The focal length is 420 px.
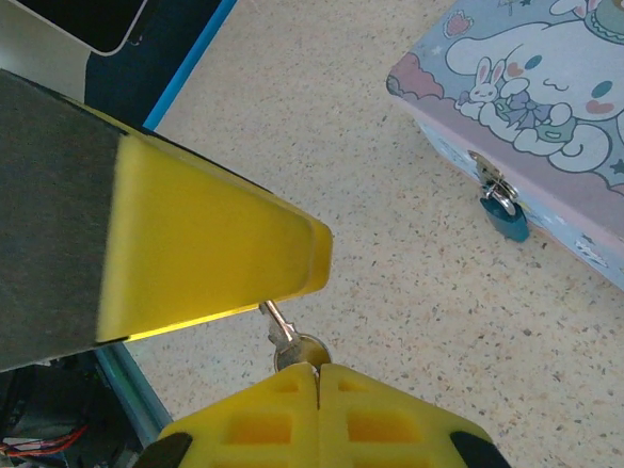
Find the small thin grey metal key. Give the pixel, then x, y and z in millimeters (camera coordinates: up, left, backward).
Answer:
(291, 340), at (-24, 5, -95)

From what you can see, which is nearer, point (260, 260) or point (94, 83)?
point (260, 260)

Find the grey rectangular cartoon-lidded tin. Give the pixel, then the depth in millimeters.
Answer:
(546, 100), 176 millimeters

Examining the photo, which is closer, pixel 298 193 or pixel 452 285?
pixel 452 285

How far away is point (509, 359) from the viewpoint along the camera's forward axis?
21.2 cm

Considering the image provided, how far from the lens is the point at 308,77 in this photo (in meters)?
0.427

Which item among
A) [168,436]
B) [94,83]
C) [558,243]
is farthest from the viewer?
[94,83]

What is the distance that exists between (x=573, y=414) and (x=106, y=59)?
69.6 centimetres

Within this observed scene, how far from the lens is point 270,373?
30.0cm

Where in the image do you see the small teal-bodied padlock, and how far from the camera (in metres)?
[504, 218], 0.216 metres

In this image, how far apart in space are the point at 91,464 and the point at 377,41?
45.9cm

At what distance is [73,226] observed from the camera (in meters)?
0.069

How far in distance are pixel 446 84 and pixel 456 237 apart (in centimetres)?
9.3

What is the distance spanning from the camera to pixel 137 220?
0.223 feet

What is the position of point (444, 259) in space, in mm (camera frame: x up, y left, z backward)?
(-16, -81, -256)

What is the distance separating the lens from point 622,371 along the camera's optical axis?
0.603ft

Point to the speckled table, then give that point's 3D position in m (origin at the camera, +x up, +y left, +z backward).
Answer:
(397, 293), at (-0.038, -0.054, -0.266)

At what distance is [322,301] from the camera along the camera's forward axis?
0.981ft

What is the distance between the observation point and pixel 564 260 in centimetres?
21.6

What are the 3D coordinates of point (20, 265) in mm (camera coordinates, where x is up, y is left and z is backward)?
(-5, 50, -70)

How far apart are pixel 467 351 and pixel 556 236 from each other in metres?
0.076
